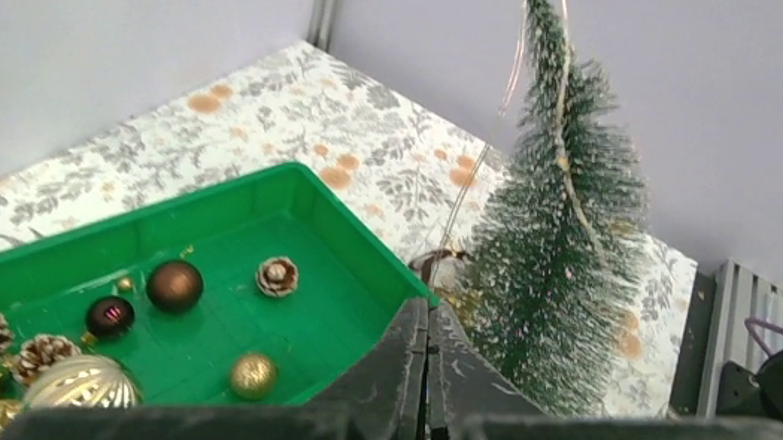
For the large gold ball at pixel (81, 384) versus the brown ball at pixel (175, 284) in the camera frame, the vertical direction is down.
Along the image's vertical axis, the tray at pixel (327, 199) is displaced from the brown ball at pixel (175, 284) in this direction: up.
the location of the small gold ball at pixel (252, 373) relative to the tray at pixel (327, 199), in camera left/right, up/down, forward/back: 3.6 centimetres left, 15.2 centimetres down and 13.9 centimetres back
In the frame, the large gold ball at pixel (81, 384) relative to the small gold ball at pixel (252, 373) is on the left.
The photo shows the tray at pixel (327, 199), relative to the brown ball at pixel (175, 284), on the right.
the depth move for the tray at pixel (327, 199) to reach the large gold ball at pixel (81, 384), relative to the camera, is closer
